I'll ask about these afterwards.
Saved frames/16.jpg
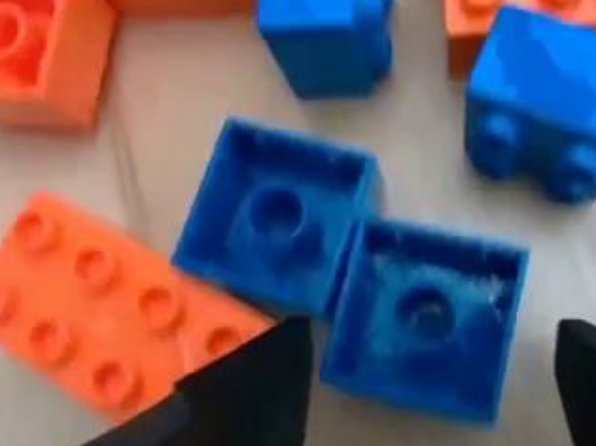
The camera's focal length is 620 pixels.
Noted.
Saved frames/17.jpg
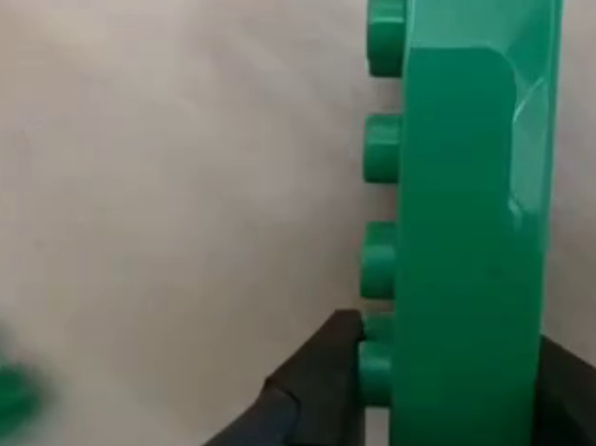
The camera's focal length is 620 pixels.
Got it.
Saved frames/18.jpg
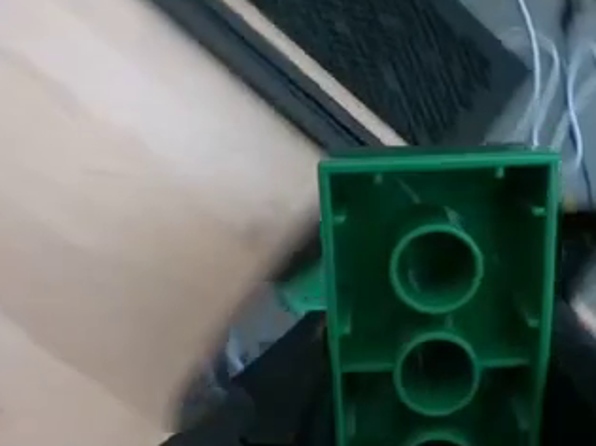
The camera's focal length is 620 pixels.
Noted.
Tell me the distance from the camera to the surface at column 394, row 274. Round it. roughly 3 in
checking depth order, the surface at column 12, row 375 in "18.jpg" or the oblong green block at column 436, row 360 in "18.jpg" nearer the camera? the oblong green block at column 436, row 360 in "18.jpg"
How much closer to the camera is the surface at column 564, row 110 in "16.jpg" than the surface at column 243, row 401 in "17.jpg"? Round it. 1 in
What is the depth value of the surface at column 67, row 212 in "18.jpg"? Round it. roughly 12 in
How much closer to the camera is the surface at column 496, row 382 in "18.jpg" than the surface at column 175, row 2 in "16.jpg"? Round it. 3 in
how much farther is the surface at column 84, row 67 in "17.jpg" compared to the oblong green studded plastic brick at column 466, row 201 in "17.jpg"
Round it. roughly 2 in
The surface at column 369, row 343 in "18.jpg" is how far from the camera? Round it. roughly 3 in
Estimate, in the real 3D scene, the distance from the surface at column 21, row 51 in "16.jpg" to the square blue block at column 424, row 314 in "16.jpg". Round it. roughly 4 in
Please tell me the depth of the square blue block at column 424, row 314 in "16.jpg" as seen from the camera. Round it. roughly 4 in
